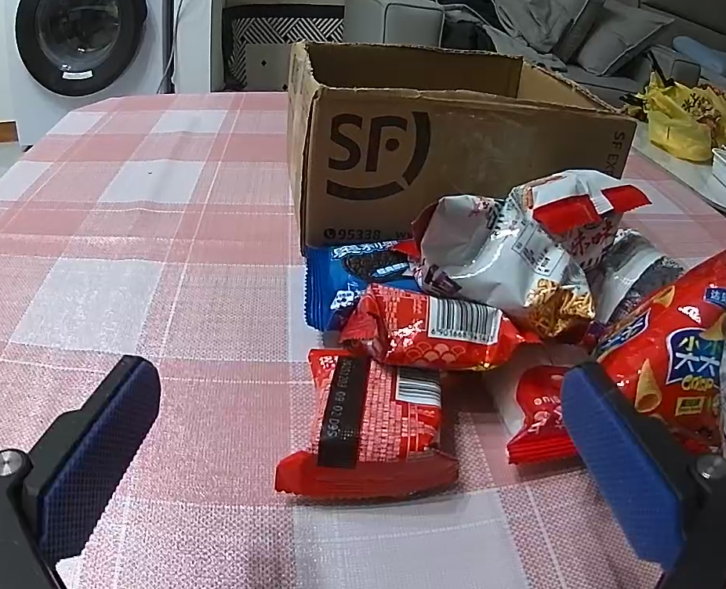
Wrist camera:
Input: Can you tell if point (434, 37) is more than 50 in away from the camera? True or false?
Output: True
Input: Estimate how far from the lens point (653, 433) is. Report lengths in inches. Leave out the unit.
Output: 3.5
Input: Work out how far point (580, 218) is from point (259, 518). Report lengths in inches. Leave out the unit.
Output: 9.6
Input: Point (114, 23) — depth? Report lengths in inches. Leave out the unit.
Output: 65.4
